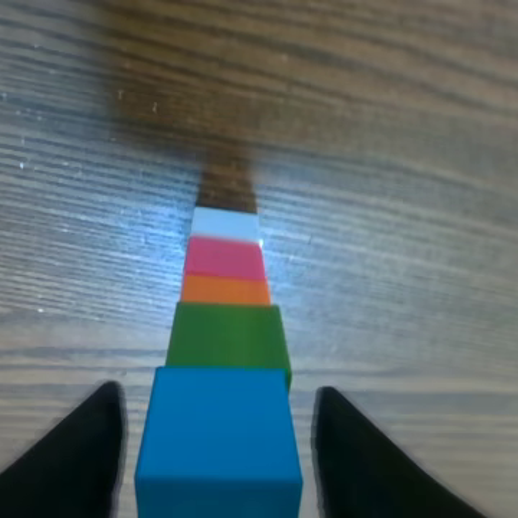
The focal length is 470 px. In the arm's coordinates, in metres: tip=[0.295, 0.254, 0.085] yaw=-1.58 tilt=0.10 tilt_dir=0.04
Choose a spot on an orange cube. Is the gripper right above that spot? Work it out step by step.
Orange cube: at (225, 292)
Going straight down, the gripper lands at: (222, 242)
Offset right in the image ≈ 0.001 m
Offset up in the image ≈ 0.012 m, after correcting for the viewing angle (in raw pixels, the point is below the landing spot)
Image right, in the arm's axes = (cos(yaw), sin(yaw)) = (cos(-1.58), sin(-1.58)) = (-0.009, -1.000)
Image up, in the arm's axes = (-sin(yaw), cos(yaw)) = (1.000, -0.009)
Move = offset right · image right + offset up · image up = 0.001 · (-0.009, -1.000) + 0.012 · (1.000, -0.009) = (0.012, -0.001) m
New position = tip + move = (0.295, 0.254) + (0.012, -0.001) = (0.307, 0.253) m
Distance to move = √(0.012² + (-0.001)²) = 0.012 m
Lined up (within 0.02 m)? 0.012 < 0.02, so yes
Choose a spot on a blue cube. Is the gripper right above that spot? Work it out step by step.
Blue cube: at (219, 441)
Going straight down, the gripper lands at: (222, 242)
Offset right in the image ≈ 0.000 m
Offset up in the image ≈ 0.013 m, after correcting for the viewing angle (in raw pixels, the point is below the landing spot)
Image right, in the arm's axes = (cos(yaw), sin(yaw)) = (cos(-1.58), sin(-1.58)) = (-0.009, -1.000)
Image up, in the arm's axes = (-sin(yaw), cos(yaw)) = (1.000, -0.009)
Move = offset right · image right + offset up · image up = 0.000 · (-0.009, -1.000) + 0.013 · (1.000, -0.009) = (0.013, 0.000) m
New position = tip + move = (0.295, 0.254) + (0.013, 0.000) = (0.308, 0.254) m
Distance to move = √(0.013² + 0.000²) = 0.013 m
Lined up (within 0.02 m)? 0.013 < 0.02, so yes
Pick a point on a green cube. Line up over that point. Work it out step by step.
Green cube: at (229, 338)
Going straight down, the gripper lands at: (222, 242)
Offset right in the image ≈ 0.002 m
Offset up in the image ≈ 0.011 m, after correcting for the viewing angle (in raw pixels, the point is below the landing spot)
Image right, in the arm's axes = (cos(yaw), sin(yaw)) = (cos(-1.58), sin(-1.58)) = (-0.009, -1.000)
Image up, in the arm's axes = (-sin(yaw), cos(yaw)) = (1.000, -0.009)
Move = offset right · image right + offset up · image up = 0.002 · (-0.009, -1.000) + 0.011 · (1.000, -0.009) = (0.011, -0.002) m
New position = tip + move = (0.295, 0.254) + (0.011, -0.002) = (0.306, 0.252) m
Distance to move = √(0.011² + (-0.002)²) = 0.011 m
Already lined up (within 0.02 m)? 0.011 < 0.02, so yes
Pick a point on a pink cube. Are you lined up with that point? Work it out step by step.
Pink cube: at (225, 258)
Going straight down, the gripper lands at: (222, 242)
Offset right in the image ≈ 0.001 m
Offset up in the image ≈ 0.013 m, after correcting for the viewing angle (in raw pixels, the point is below the landing spot)
Image right, in the arm's axes = (cos(yaw), sin(yaw)) = (cos(-1.58), sin(-1.58)) = (-0.009, -1.000)
Image up, in the arm's axes = (-sin(yaw), cos(yaw)) = (1.000, -0.009)
Move = offset right · image right + offset up · image up = 0.001 · (-0.009, -1.000) + 0.013 · (1.000, -0.009) = (0.013, -0.001) m
New position = tip + move = (0.295, 0.254) + (0.013, -0.001) = (0.308, 0.253) m
Distance to move = √(0.013² + (-0.001)²) = 0.013 m
Lined up (within 0.02 m)? 0.013 < 0.02, so yes
